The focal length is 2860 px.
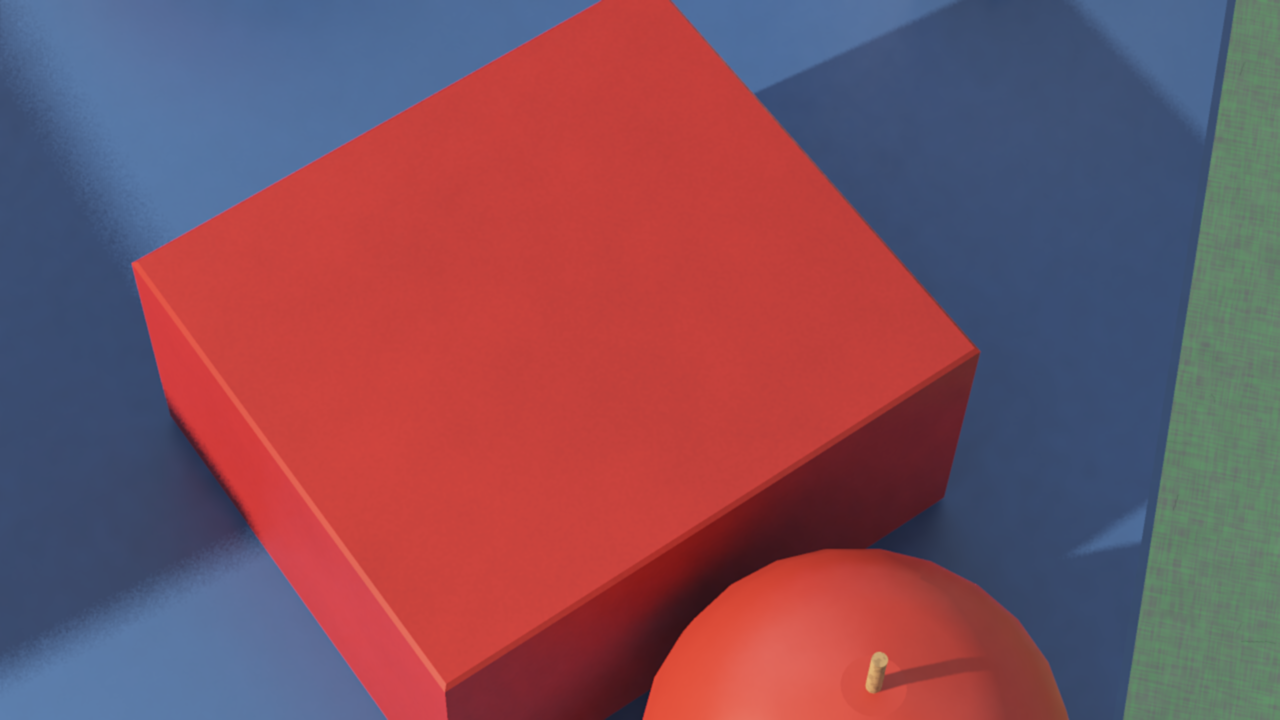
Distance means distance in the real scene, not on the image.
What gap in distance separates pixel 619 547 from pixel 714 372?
0.120ft

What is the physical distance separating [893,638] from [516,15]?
19.2 centimetres

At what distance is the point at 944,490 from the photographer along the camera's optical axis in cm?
53.3

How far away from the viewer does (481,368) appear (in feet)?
1.585

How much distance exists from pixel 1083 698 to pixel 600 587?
105mm

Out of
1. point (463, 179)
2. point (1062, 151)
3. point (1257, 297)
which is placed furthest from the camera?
point (1257, 297)

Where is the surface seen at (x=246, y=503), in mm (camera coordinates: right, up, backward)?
(-72, -26, -520)

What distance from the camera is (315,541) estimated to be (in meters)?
0.482

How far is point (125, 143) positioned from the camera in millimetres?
572

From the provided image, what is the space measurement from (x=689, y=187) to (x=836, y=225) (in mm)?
27

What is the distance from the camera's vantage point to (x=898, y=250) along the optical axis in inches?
22.18

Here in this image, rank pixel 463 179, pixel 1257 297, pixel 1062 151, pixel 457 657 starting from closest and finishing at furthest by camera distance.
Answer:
pixel 457 657 < pixel 463 179 < pixel 1062 151 < pixel 1257 297

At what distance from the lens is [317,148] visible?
0.573m

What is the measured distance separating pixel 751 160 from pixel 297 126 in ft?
0.372

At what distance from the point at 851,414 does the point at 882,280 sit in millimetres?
27

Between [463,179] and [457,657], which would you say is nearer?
[457,657]

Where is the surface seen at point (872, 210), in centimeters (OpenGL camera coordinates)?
(4.6, 3.0, -56.8)

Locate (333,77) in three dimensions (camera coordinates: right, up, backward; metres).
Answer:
(-0.062, 0.057, -0.581)

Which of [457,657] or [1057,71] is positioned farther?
[1057,71]

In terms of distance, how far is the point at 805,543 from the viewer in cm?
50.7

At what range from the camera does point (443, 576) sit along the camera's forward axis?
464 millimetres

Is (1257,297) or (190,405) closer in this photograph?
(190,405)

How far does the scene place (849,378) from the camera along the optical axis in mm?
484
